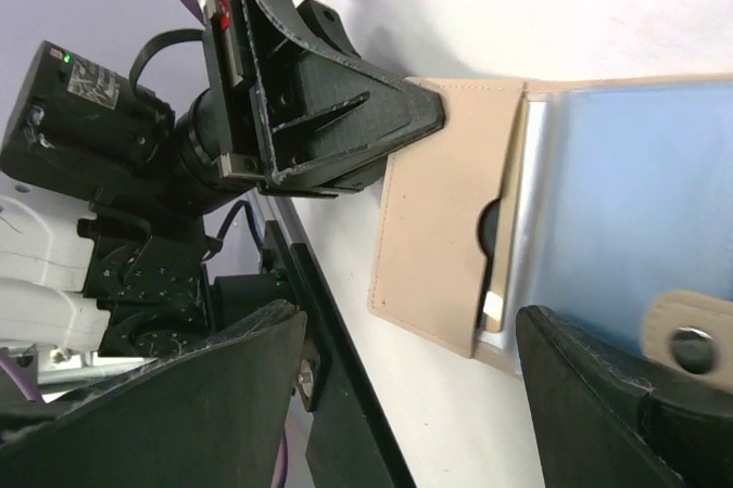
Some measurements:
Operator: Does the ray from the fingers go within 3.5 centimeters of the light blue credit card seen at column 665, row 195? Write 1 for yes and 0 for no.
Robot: 0
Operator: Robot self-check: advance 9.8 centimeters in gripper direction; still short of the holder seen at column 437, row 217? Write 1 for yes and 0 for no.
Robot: 0
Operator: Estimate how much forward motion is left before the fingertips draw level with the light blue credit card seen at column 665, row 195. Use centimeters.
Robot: 0.7 centimeters
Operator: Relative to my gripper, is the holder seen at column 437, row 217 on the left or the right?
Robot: Right
